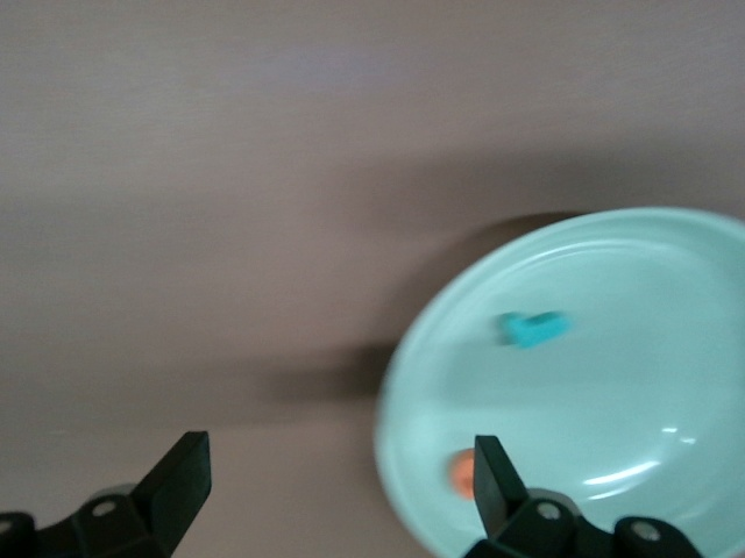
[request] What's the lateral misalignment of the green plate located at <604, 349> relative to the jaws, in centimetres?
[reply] 11.7 cm right
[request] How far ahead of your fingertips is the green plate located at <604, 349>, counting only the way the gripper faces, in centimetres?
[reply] approximately 4.5 cm
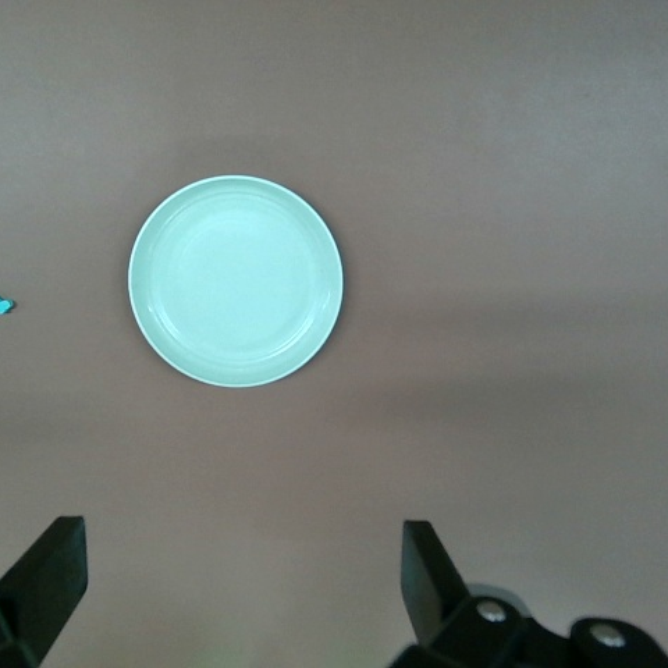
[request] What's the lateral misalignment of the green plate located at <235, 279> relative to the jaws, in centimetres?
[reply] 3.3 cm left
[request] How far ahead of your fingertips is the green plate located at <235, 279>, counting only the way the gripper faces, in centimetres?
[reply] approximately 36.5 cm
